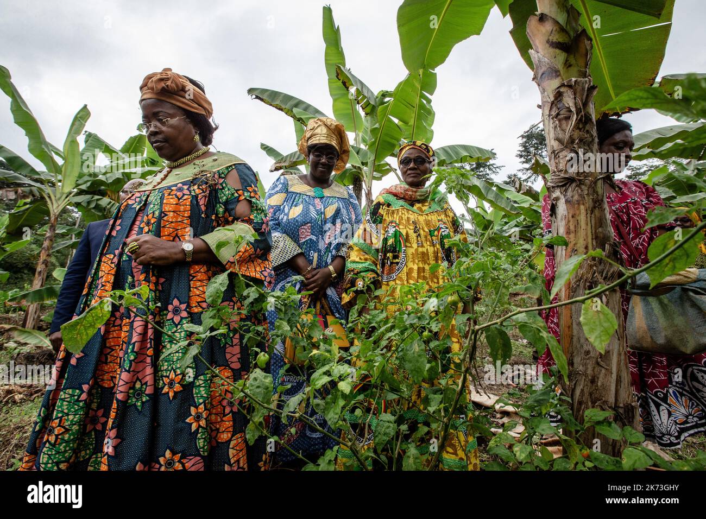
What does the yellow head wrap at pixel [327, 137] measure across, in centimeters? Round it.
23 centimeters
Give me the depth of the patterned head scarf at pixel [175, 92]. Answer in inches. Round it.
49 inches
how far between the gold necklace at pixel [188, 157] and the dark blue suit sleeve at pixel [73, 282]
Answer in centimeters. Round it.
64 centimeters
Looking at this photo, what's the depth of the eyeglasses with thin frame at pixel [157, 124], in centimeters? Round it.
124 centimeters
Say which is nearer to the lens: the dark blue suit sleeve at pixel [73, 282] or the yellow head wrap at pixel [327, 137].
the dark blue suit sleeve
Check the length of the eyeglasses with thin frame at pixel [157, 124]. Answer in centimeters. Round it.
15 centimeters
